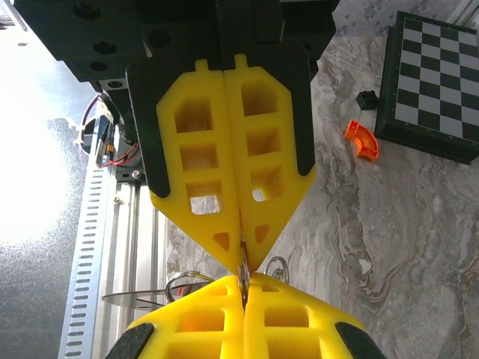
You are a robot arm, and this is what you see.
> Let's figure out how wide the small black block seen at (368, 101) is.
0.040 m.
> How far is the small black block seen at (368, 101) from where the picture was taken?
0.571 m.
